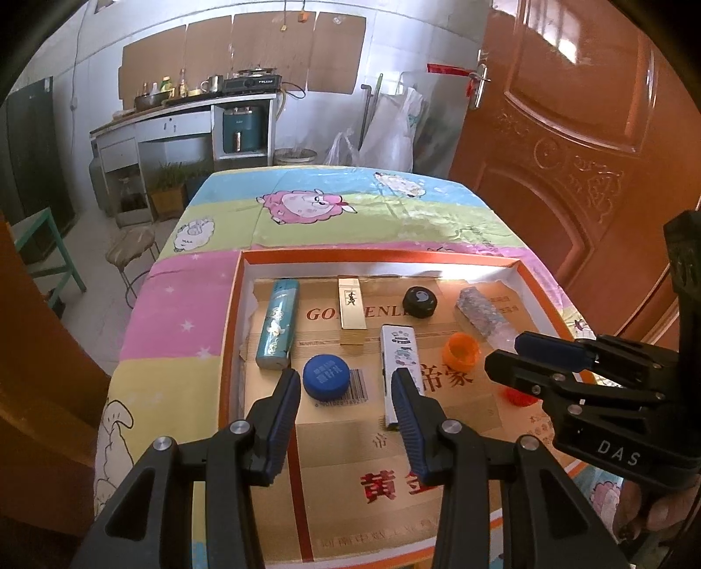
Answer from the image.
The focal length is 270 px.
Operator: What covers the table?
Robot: A colourful cartoon-print tablecloth
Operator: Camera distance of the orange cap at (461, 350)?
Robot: about 0.20 meters
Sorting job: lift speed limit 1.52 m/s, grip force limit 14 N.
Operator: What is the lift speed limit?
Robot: The lift speed limit is 1.52 m/s.
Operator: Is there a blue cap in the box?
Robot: Yes, there is.
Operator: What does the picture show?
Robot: Black gripper jaws reach over a shallow cardboard box holding small items on a table, with a counter and a wooden door behind.
